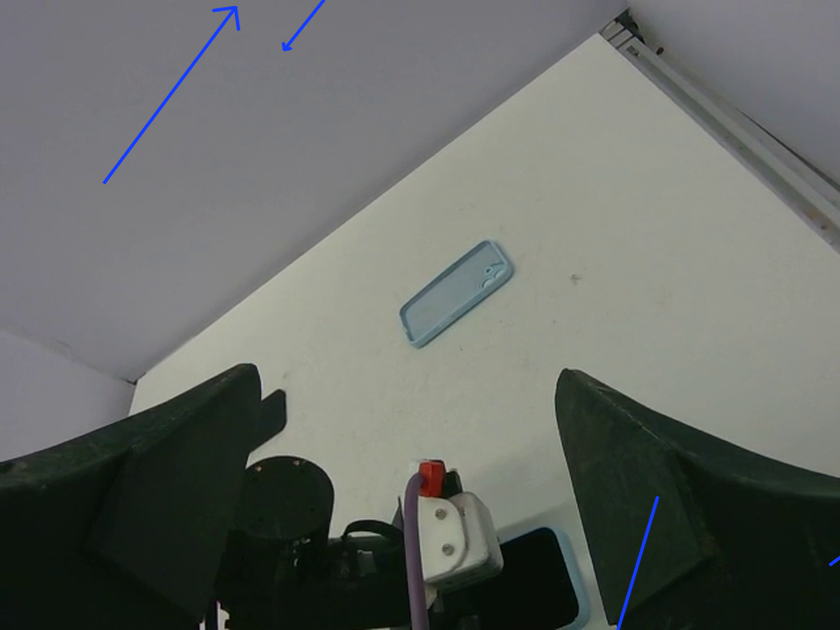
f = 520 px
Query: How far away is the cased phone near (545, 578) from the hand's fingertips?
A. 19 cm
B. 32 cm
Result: B
